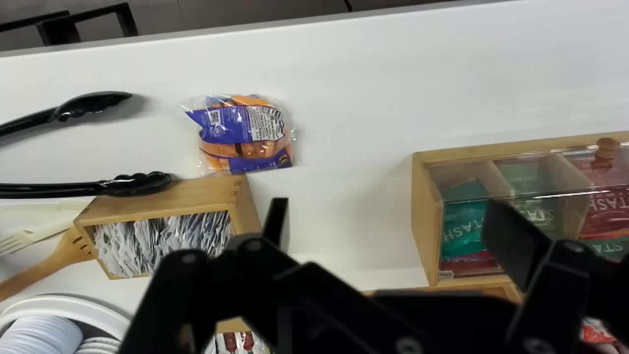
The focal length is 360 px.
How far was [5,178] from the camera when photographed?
42.3cm

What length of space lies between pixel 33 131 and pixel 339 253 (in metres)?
0.381

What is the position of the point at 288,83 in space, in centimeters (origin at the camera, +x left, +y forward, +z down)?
(2.8, 35.8, -9.4)

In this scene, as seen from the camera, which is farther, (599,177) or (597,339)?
(597,339)

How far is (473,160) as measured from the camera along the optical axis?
0.375m

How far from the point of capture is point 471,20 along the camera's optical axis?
12.71 inches

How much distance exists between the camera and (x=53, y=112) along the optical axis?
0.362 m

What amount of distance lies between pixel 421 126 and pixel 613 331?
28.6 cm

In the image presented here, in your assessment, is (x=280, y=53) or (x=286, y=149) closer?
(x=280, y=53)

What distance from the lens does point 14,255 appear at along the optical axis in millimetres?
488

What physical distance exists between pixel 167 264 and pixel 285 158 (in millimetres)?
283

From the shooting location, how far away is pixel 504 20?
0.323 metres

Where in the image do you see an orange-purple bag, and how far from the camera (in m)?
[246, 135], 0.356 m

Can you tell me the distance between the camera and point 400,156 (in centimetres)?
39.9

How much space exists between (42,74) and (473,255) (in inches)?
18.34

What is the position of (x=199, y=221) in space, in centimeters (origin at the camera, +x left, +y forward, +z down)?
(12.4, 37.9, 4.6)

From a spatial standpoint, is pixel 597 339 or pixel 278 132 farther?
pixel 597 339

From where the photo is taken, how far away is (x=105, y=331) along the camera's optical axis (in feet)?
1.713
